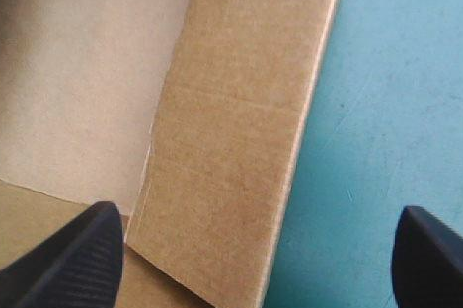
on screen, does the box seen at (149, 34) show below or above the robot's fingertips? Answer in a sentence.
The box seen at (149, 34) appears above the robot's fingertips in the photo.
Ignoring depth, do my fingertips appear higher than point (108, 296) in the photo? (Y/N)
Y.
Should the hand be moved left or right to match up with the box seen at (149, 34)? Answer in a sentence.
Relative to my fingers, the box seen at (149, 34) is on my left.
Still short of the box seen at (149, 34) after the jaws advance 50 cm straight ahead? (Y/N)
N.
